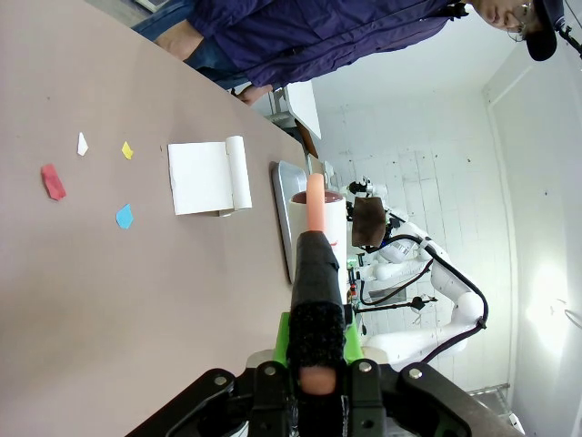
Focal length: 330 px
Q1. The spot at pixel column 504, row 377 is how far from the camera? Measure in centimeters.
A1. 348.5 centimeters.

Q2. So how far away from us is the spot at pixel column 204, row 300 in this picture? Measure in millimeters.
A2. 482 millimeters.

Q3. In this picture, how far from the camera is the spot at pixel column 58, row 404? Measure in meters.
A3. 0.210 meters.

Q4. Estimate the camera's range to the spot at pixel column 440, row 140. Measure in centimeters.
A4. 391.7 centimeters.

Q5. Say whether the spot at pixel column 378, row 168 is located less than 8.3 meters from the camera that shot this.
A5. Yes.

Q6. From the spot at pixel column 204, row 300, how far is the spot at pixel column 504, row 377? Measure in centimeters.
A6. 468.8 centimeters.

